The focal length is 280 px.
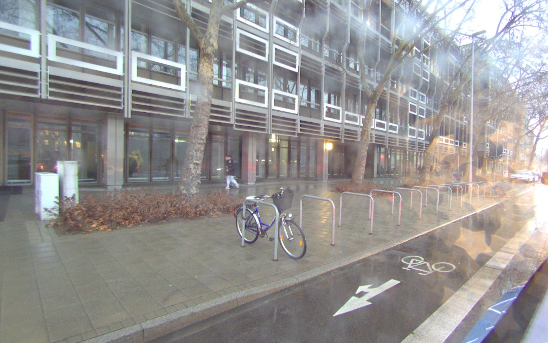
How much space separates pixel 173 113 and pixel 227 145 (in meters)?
6.91

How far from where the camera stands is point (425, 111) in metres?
32.3

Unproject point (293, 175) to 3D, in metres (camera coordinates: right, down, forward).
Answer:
(1.98, 0.63, 24.45)

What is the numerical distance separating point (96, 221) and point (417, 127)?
32.2 m

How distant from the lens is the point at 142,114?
12.3 meters

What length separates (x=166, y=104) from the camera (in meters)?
13.0

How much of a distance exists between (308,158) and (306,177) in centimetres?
191

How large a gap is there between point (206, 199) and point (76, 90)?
7.08 metres

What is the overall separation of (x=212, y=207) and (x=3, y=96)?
8.01 meters

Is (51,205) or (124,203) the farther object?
(124,203)

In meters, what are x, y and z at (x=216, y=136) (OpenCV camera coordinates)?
(-3.59, -2.06, 18.92)

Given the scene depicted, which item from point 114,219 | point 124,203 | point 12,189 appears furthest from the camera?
point 12,189

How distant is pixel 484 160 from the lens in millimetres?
48348

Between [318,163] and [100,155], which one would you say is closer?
[100,155]

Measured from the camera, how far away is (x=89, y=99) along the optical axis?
1092 centimetres

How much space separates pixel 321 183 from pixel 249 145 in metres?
5.97

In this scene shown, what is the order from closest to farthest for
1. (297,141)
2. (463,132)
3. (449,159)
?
(297,141)
(449,159)
(463,132)

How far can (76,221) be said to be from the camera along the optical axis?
219 inches

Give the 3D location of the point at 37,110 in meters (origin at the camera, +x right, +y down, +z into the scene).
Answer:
(-10.03, -2.41, 12.23)

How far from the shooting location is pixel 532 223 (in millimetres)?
7898

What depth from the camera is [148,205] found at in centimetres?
764

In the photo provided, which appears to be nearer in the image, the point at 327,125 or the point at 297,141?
the point at 327,125

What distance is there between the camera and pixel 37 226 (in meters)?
5.75
